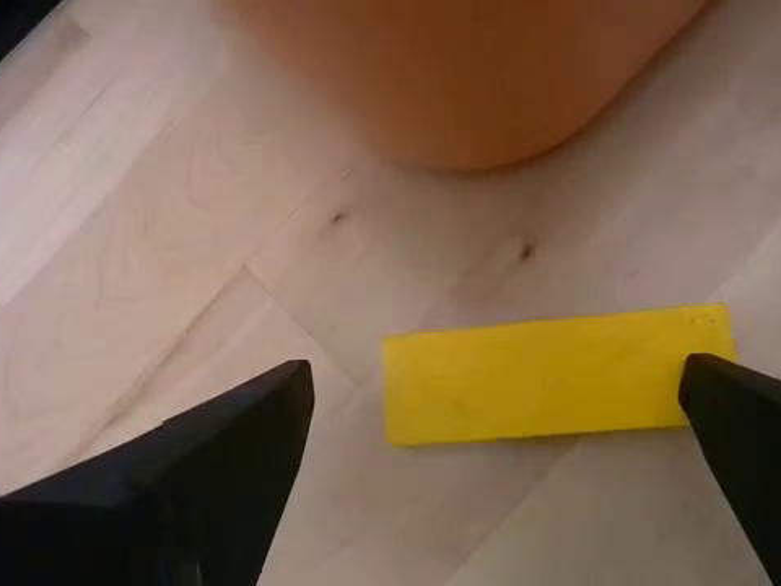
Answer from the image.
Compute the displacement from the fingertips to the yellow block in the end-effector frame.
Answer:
Right 19 millimeters, up 0 millimeters, forward 6 millimeters
